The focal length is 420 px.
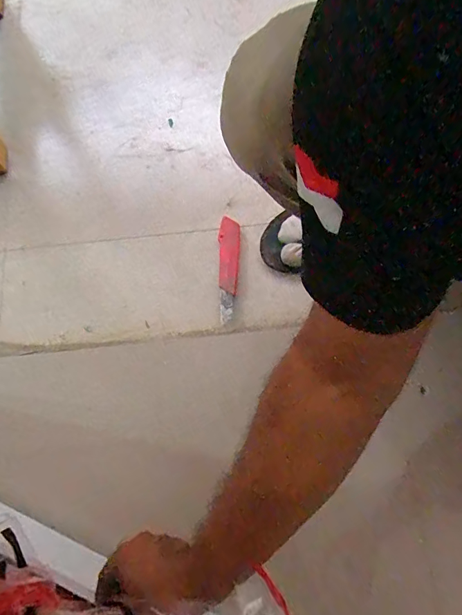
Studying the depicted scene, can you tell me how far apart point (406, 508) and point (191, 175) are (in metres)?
0.599

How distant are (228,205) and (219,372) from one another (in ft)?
0.889

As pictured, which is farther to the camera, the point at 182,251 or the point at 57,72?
the point at 57,72

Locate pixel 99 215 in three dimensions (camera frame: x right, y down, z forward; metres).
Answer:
(-0.217, -0.151, 0.697)

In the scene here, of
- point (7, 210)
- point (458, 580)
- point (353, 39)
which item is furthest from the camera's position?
point (7, 210)

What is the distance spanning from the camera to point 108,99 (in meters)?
0.768

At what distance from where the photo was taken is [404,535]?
0.565 m

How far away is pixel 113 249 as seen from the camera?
0.678m

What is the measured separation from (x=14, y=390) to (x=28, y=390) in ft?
0.070

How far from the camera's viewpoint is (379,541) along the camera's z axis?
1.853 feet

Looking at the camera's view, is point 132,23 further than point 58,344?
Yes

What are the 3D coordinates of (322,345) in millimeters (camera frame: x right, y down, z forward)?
(71, 29, 327)

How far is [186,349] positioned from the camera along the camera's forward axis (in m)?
0.628

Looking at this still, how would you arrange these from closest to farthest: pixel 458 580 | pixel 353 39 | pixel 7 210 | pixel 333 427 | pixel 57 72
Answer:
pixel 353 39
pixel 333 427
pixel 458 580
pixel 7 210
pixel 57 72

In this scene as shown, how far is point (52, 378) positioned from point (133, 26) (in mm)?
690

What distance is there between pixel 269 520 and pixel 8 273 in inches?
21.72

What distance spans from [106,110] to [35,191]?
192mm

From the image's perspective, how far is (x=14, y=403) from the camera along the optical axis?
0.602 metres

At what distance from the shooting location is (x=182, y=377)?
633 millimetres

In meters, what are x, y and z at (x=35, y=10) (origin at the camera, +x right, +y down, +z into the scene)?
(-0.404, -0.613, 0.874)

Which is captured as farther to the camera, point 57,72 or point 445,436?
point 57,72

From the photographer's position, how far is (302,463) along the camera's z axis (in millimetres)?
335

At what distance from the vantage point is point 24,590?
0.375 metres
